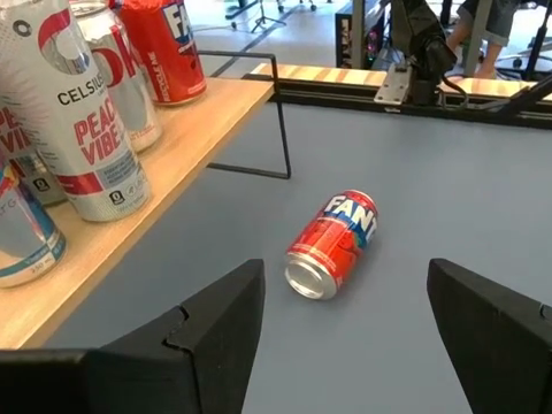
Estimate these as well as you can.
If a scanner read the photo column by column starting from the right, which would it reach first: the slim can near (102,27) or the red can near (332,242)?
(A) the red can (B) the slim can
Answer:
A
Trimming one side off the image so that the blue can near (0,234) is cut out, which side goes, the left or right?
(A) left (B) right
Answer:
A
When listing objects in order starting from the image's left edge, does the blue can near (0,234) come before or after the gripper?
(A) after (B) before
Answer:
B
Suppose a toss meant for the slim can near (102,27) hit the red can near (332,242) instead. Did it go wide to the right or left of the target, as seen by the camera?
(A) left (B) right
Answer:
B
